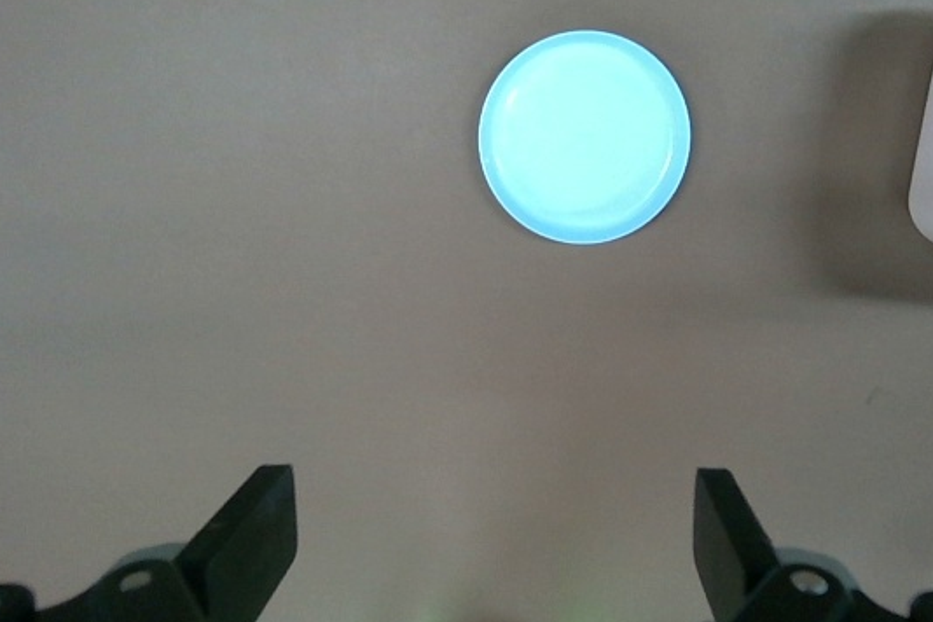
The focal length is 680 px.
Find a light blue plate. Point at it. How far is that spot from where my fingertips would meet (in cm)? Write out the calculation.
Where the fingertips would meet: pixel (494, 506), depth: about 16.4 cm
Light blue plate: pixel (584, 119), depth: about 60.1 cm
Forward = object depth - fingertip depth = 60.1 - 16.4 = 43.7 cm
Right of the fingertips: about 5.3 cm
Down from the fingertips: about -17.8 cm
Straight-line distance = sqrt(forward^2 + right^2 + down^2) = sqrt(43.7^2 + 5.3^2 + (-17.8)^2) = 47.5 cm
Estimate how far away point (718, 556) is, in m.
0.130
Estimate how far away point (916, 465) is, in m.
0.663
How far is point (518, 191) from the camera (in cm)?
61.5
